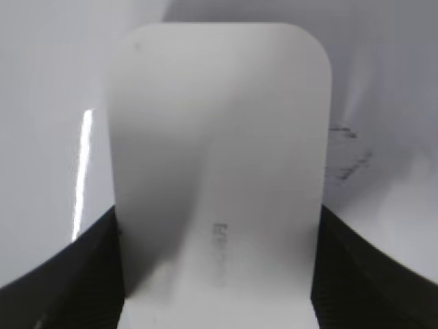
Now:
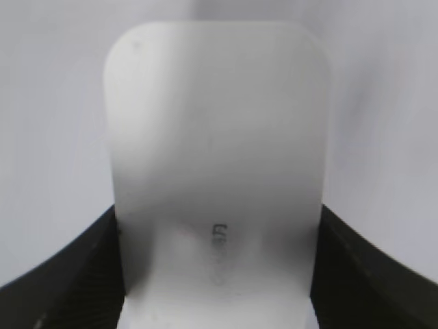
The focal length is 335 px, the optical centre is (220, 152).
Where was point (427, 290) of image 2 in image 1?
on the gripper
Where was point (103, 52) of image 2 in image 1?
out of view
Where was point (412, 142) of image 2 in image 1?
out of view
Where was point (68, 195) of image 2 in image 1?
[105, 164]
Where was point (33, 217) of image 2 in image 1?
[63, 188]
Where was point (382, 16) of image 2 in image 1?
out of view
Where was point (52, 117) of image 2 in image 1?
[75, 41]
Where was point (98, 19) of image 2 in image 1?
out of view
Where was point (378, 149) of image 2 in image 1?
out of view
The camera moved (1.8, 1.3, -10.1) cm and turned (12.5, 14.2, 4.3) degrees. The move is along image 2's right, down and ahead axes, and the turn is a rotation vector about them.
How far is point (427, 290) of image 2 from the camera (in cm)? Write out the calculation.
In image 1: it moves with the camera, so can't triangulate
Depth by eye ~ 6.8 cm
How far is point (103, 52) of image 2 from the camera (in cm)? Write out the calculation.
In image 1: out of view, so can't triangulate
Depth by eye ~ 22.0 cm
